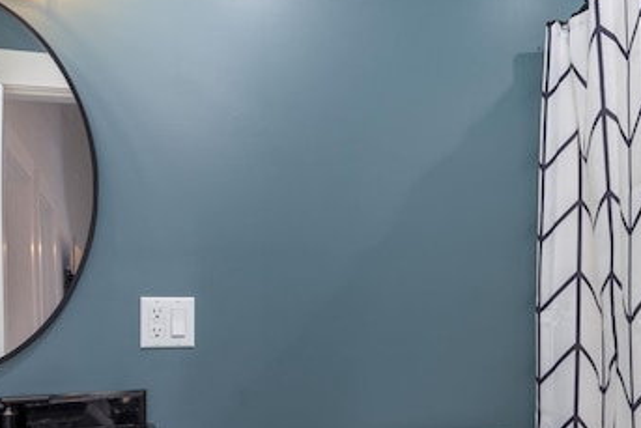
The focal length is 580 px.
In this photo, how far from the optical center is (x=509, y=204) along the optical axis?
67.1 inches

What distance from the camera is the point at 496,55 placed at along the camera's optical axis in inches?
68.5

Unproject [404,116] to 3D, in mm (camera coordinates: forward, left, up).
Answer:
(1643, -237, 262)

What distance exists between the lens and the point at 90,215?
1390mm

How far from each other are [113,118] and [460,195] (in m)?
0.93

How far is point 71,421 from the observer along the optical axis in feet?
4.30

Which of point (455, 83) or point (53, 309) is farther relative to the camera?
point (455, 83)

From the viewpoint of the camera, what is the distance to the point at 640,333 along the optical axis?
1274 mm

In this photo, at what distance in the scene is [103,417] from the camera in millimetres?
1329

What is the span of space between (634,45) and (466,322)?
81cm

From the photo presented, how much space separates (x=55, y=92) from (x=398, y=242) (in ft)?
2.96

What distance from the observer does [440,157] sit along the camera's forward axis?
1.66 meters

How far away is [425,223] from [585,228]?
1.45ft

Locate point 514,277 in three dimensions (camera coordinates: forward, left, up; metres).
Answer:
(1.68, -0.58, -0.19)

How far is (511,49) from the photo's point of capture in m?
1.76

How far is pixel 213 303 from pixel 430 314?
0.59 m

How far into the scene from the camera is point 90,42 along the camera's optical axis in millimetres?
1450

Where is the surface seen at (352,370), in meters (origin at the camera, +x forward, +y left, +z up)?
(1.52, -0.09, -0.42)

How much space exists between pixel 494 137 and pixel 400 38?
1.27 feet

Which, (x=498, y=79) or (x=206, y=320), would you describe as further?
(x=498, y=79)
